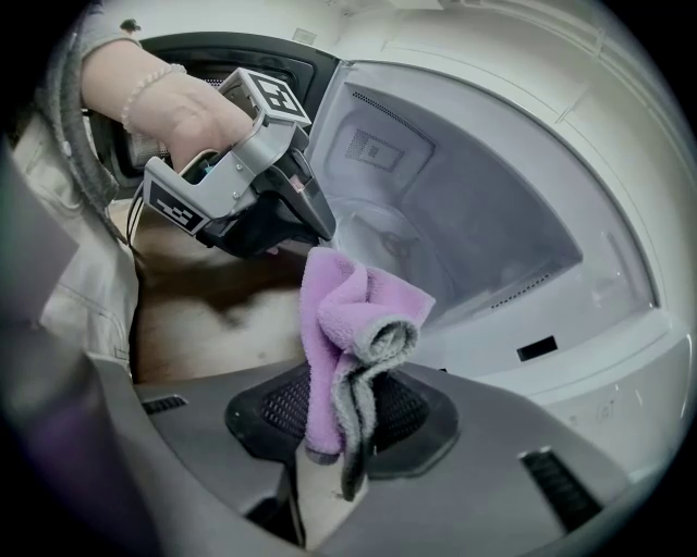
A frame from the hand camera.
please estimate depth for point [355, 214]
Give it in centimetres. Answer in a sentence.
That's 28.8 centimeters.
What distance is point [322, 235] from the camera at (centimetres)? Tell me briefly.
Roughly 18.6 centimeters from the viewpoint.
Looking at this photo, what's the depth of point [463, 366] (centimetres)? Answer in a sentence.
Its depth is about 9.9 centimeters.
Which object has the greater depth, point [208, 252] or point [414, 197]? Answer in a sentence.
I'd go with point [414, 197].
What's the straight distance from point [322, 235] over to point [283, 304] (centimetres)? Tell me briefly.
About 9.9 centimeters, straight-line.
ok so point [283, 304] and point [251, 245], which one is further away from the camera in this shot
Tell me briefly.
Point [283, 304], I'd say.
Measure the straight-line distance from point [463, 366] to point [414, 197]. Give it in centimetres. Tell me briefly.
Somewhere around 38.9 centimeters.
